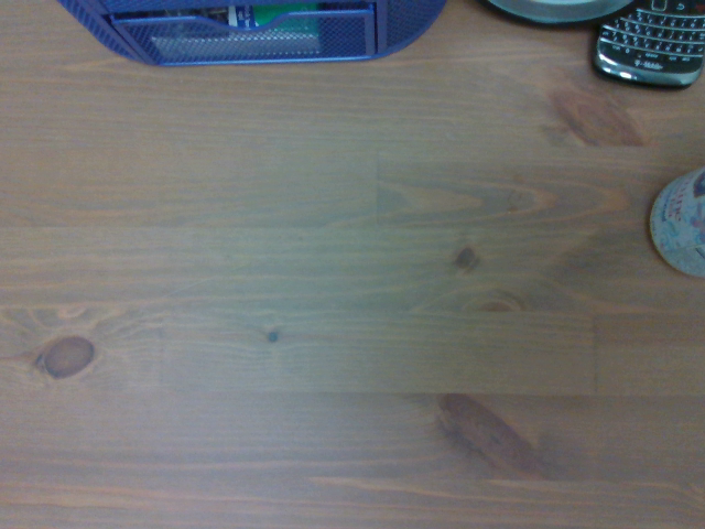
Prompt: For the log: distance between the point at (33,190) and the black phone seen at (650,50)? Reply in plain English.
Response: Straight line: 36.0 cm.

Prompt: how far away is the point at (240,44) from the point at (326,332)
Reply in plain English.
Response: About 16.8 cm.

Prompt: depth of the point at (642,413)
Reply in plain English.
Response: I'd estimate 36.9 cm.

